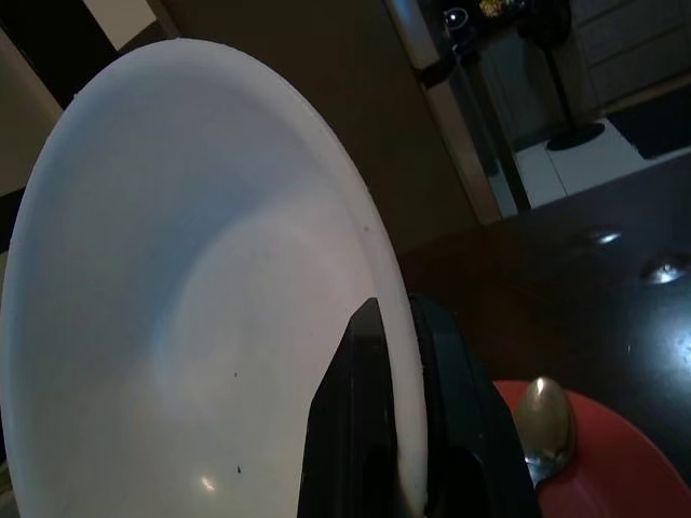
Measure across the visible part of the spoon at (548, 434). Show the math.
True size: about 5.7 cm
Edge pixels: (534, 381), (558, 471)
Size in the image = sqrt((558 - 534)^2 + (471 - 381)^2) = 93 px
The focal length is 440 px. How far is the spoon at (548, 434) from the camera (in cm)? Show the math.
Distance = focal length * true size / size in the image = 440 * 5.7 / 93 = 27.0 cm
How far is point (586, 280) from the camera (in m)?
0.39
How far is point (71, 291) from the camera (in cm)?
14.3
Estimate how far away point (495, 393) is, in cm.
7.0
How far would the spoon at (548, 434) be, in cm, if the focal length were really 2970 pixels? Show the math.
Distance = focal length * true size / size in the image = 2970 * 5.7 / 93 = 182.0 cm
